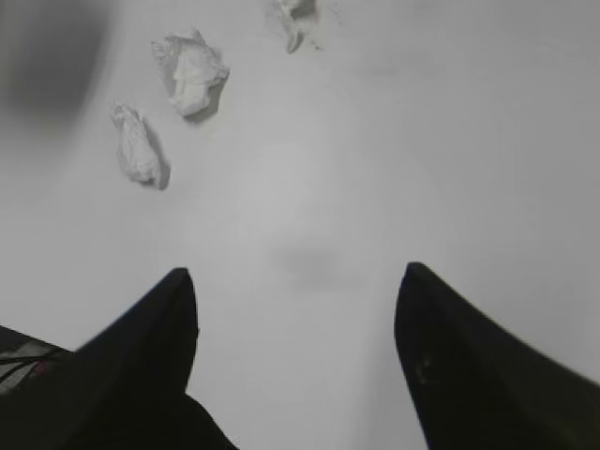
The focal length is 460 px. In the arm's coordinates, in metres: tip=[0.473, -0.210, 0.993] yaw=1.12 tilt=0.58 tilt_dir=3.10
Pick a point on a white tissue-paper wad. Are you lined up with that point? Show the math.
White tissue-paper wad: pixel (190, 66)
Where the gripper would land: (366, 274)
Gap right in the picture ~ -0.121 m
Gap up in the picture ~ 0.149 m
Picture right, in the arm's axes = (cos(yaw), sin(yaw)) = (cos(1.12), sin(1.12)) = (0.436, 0.900)
Picture up, in the arm's axes = (-sin(yaw), cos(yaw)) = (-0.900, 0.436)
Move = gap right * picture right + gap up * picture up = -0.121 * (0.436, 0.900) + 0.149 * (-0.900, 0.436) = (-0.187, -0.044) m
Target = tip + move = (0.473, -0.210) + (-0.187, -0.044) = (0.286, -0.254) m
Distance to move = sqrt((-0.187)**2 + (-0.044)**2) = 0.192 m
Lined up (within 0.02 m)? 0.192 >= 0.02, so no
